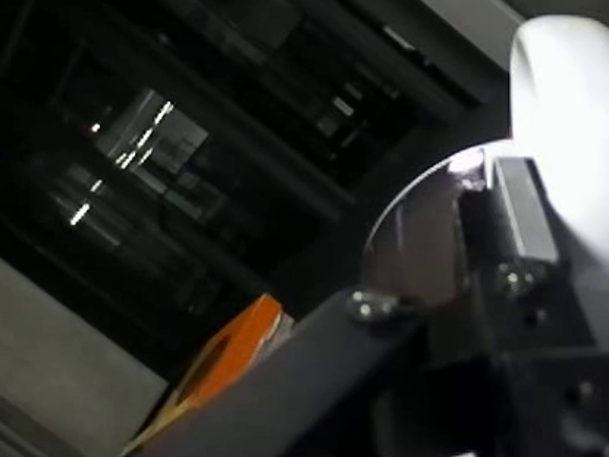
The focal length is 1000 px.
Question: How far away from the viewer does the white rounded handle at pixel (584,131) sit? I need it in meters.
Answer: 0.15 m

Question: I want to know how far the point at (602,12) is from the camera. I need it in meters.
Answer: 4.22 m

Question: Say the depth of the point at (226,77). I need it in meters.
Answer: 6.02 m

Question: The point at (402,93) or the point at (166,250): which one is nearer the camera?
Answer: the point at (402,93)

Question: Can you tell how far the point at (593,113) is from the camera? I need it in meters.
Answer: 0.15 m

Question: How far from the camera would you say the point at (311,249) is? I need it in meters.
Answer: 6.16 m

